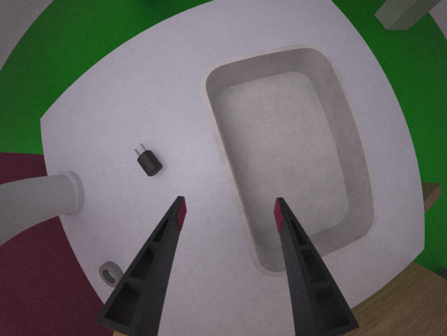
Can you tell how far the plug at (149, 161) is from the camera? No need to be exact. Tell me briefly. The plug at (149, 161) appears at a camera distance of 24 cm.
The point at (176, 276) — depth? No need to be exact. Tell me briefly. The point at (176, 276) has a depth from the camera of 27 cm.
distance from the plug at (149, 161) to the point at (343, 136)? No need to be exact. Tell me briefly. From the plug at (149, 161) to the point at (343, 136) it is 27 cm.
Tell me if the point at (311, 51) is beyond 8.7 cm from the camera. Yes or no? yes
